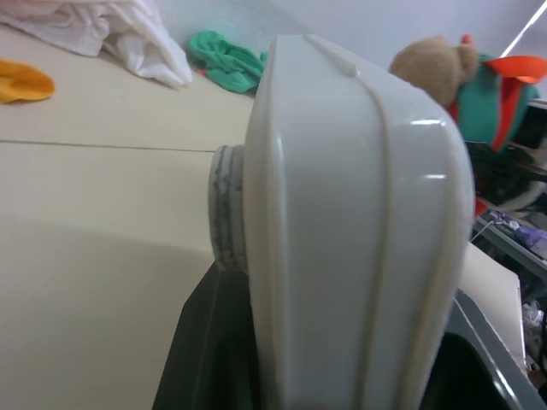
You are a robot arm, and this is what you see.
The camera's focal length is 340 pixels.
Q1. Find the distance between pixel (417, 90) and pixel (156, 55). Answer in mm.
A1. 545 mm

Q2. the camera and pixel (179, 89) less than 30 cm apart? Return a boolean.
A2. false

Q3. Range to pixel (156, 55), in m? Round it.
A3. 0.52 m, roughly.

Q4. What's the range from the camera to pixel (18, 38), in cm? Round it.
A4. About 42 cm.

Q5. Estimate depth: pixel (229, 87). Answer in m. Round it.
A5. 0.70 m or so.

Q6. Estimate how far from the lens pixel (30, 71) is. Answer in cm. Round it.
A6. Estimated at 31 cm.

